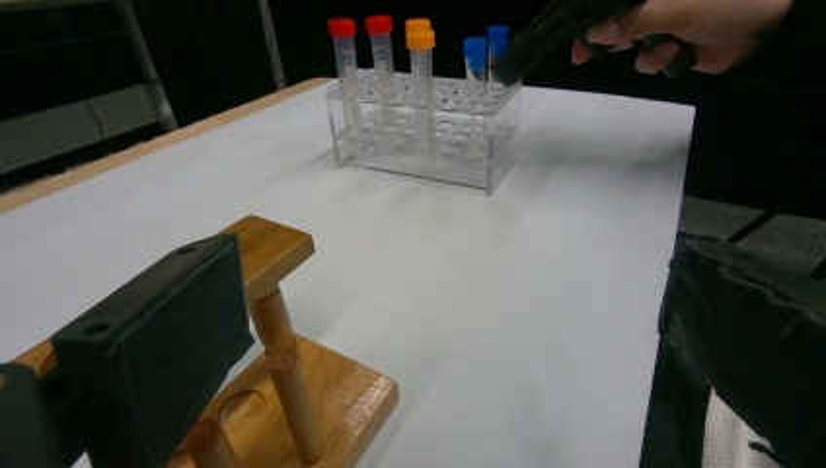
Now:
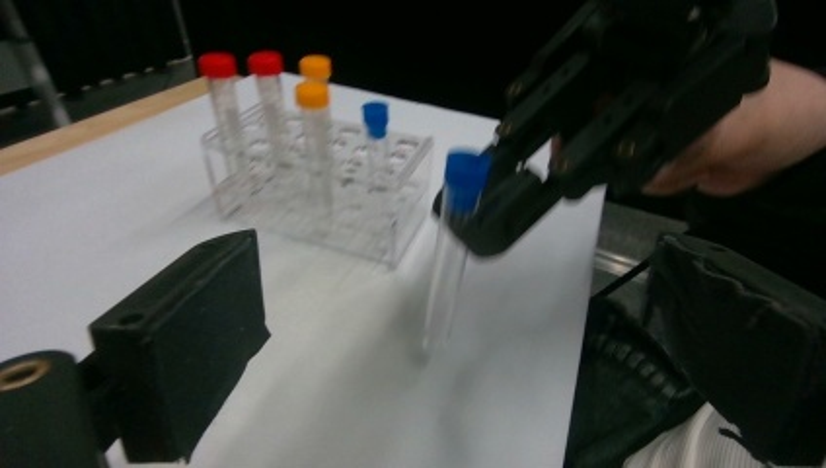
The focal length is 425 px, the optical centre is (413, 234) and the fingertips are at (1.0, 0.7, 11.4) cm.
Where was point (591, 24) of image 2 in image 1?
out of view
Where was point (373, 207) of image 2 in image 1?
[471, 136]
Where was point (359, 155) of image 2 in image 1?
[458, 95]
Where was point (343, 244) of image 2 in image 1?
[445, 174]
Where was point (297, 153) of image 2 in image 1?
[403, 97]
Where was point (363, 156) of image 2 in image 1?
[462, 96]
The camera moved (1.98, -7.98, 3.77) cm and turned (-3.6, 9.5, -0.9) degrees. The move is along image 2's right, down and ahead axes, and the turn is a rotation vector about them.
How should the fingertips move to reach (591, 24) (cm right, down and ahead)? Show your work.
Match in image 1: out of view, so can't triangulate
Depth ≈ 17.6 cm
Right of the camera ≈ 7.5 cm
Down from the camera ≈ -8.8 cm
From the fingertips = (right, down, depth) - fingertips = (7.5, -8.8, 17.6) - (1.0, 0.7, 11.4) = (6.5, -9.5, 6.2) cm
Would closing now pinch that exact spot? no
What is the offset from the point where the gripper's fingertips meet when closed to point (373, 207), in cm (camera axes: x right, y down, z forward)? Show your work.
Match in image 1: (471, 136)
Lens distortion: small
Corrected for the turn = (471, 136) rotated by (3.6, -9.5, 0.9) degrees = (402, 109)
Shift in y = 109 - 207 = -98 px
Pixels from centre = 109 - 234 = -125 px
Depth = (focal length × move down - pixels from centre × move ahead) / shift = (425 × (-7.98) - (-125) × 3.77) / (-98) = (-3391.5 - (-471.25)) / (-98) = -2920.25 / (-98) = 29.8 cm
Right of the camera = (x - centre x) × depth / focal length = (373 - 413) × 29.8 / 425 = -2.8 cm
Down from the camera = (y - centre y) × depth / focal length = (207 - 234) × 29.8 / 425 = -1.9 cm
From the fingertips = (right, down, depth) - fingertips = (-2.8, -1.9, 29.8) - (1.0, 0.7, 11.4) = (-3.8, -2.6, 18.4) cm
Would closing now pinch that exact spot? no
